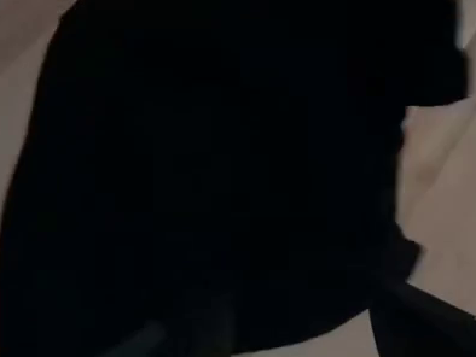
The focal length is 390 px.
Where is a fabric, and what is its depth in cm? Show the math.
Pixel: (222, 170)
Opposite edges: (11, 183), (394, 183)
Apparent size = 394 - 11 = 383 px
True size: about 27.9 cm
Depth = focal length * true size / apparent size = 390 * 27.9 / 383 = 28.4 cm
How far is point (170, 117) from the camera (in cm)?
27.4
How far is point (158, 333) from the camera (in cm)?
6.8
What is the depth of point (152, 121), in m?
0.270
